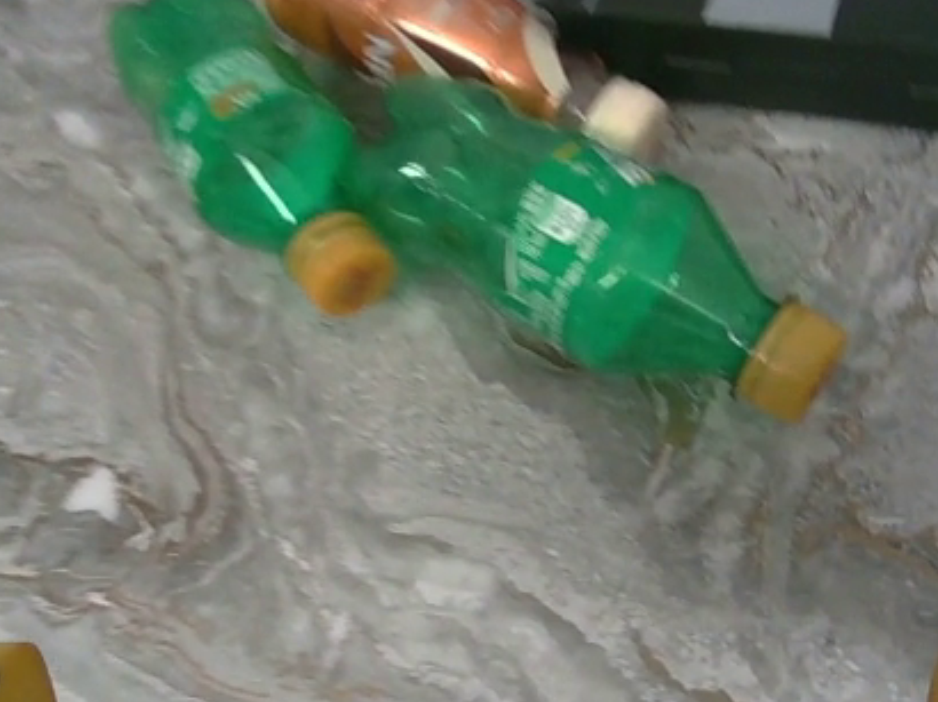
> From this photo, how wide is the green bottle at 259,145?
5.4 centimetres
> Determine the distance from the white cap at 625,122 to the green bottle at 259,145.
12.0 centimetres
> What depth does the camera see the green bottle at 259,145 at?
29.0 centimetres
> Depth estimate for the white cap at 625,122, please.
29.4 centimetres
